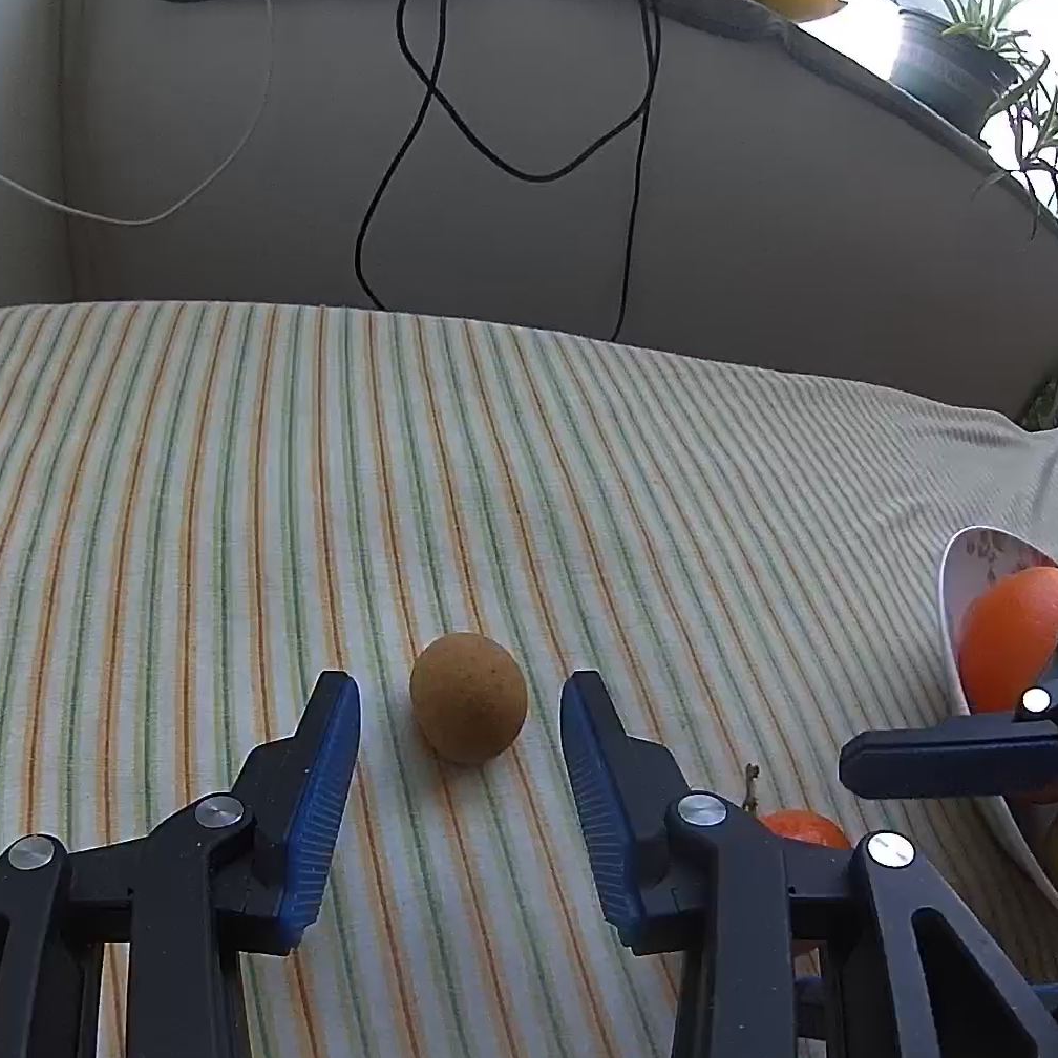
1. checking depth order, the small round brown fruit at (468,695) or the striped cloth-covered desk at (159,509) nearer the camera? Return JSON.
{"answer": "small round brown fruit"}
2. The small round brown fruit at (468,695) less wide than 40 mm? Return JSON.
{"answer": true}
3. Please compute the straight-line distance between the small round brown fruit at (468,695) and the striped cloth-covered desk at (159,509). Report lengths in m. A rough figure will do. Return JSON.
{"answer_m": 0.09}
